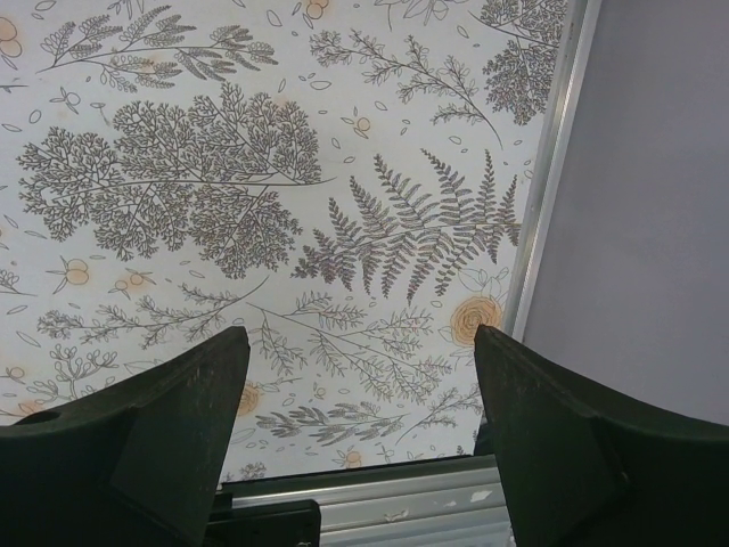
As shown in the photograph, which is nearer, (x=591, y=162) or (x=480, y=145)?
(x=480, y=145)

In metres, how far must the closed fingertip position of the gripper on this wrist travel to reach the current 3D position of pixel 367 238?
0.14

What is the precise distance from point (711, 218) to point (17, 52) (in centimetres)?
35.1

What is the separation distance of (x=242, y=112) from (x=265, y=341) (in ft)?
0.46

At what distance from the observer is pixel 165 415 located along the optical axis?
0.289 ft

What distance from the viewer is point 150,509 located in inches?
3.24

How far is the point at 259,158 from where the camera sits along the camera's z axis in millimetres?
250

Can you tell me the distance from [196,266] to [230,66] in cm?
11.1

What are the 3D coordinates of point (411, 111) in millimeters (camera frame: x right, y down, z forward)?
(27, -98, 261)

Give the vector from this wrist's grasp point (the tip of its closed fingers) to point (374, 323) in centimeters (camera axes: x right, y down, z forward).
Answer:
(0.8, 1.1, 15.5)

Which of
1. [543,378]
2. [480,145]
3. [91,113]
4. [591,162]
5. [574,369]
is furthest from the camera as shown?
[574,369]

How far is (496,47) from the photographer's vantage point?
26.1 centimetres

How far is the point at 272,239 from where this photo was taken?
26.7 centimetres

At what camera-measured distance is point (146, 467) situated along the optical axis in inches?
3.18

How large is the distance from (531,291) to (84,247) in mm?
300

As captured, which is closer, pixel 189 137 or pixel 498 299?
pixel 189 137

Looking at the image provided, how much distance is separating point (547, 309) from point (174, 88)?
0.30 m

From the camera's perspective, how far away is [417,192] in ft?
0.92

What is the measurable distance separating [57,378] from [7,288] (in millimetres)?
60

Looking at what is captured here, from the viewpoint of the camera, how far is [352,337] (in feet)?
1.00

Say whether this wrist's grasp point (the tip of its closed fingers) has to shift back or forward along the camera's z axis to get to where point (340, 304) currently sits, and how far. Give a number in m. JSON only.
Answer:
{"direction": "forward", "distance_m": 0.144}

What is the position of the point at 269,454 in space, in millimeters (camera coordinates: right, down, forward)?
(-69, 126, 321)

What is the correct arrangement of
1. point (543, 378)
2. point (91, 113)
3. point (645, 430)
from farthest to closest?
point (91, 113) > point (543, 378) > point (645, 430)

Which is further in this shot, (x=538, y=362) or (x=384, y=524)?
(x=384, y=524)

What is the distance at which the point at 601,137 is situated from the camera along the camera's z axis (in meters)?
0.30

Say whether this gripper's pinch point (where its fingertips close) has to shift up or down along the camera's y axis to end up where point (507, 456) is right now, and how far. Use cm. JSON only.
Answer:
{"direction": "down", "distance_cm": 2.7}

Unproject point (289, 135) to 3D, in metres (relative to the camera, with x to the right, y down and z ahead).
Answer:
(-0.042, -0.080, 0.249)
